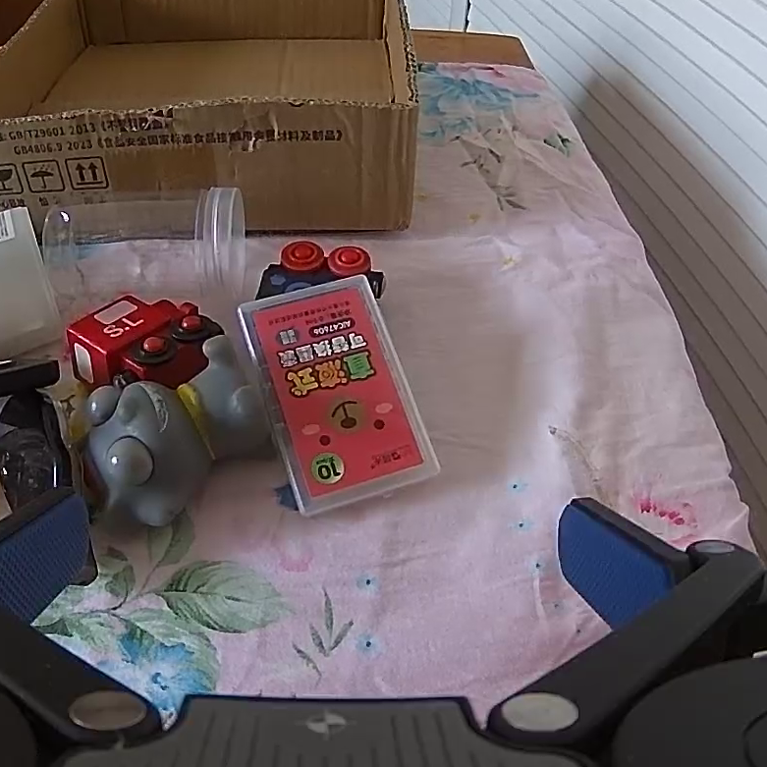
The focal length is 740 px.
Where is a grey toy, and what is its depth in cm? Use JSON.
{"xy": [155, 443], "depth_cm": 25.0}
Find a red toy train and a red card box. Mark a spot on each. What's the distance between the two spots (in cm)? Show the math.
Red toy train: pixel (140, 340), depth ≈ 29.6 cm
Red card box: pixel (342, 394), depth ≈ 28.3 cm
Difference in the image plane ≈ 8.5 cm
Depth difference = 29.6 − 28.3 = 1.3 cm
Distance = √(difference in the image plane² + depth difference²) = √(8.5² + 1.3²) = 8.6 cm
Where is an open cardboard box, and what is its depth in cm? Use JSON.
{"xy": [175, 168], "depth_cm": 35.3}
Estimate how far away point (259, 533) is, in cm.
26.5
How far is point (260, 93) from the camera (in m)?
0.477
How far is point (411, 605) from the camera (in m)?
0.244
